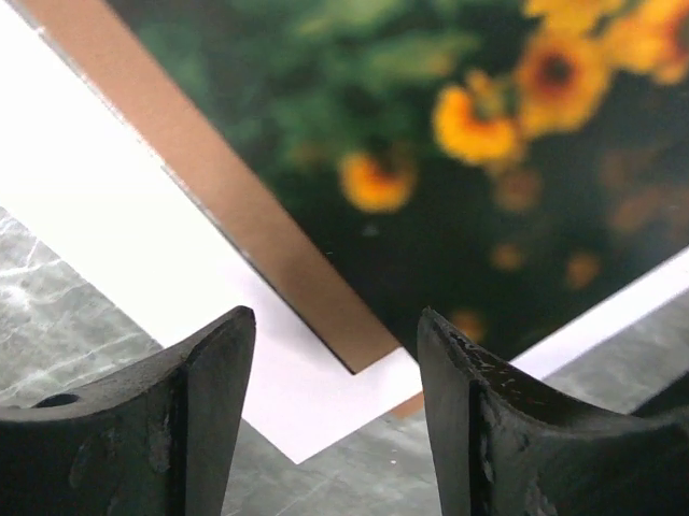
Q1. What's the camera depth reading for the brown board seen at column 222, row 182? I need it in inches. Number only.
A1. 6.2

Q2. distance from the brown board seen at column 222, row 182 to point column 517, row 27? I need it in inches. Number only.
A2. 4.2

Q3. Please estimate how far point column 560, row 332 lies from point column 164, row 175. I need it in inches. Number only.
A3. 6.5

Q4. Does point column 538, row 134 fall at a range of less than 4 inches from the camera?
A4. no

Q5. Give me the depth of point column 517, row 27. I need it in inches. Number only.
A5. 5.6

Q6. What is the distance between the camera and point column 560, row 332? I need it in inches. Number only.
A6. 7.6

